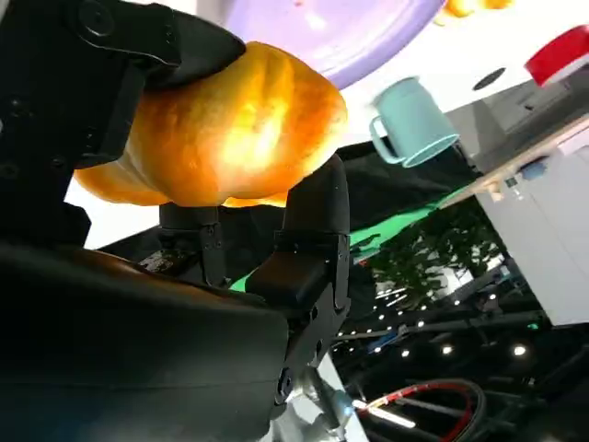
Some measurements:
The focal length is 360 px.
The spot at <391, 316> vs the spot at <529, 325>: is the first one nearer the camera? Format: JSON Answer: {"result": false}
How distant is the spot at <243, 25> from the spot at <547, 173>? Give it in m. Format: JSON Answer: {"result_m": 2.32}
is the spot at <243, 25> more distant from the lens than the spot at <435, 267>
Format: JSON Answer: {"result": false}
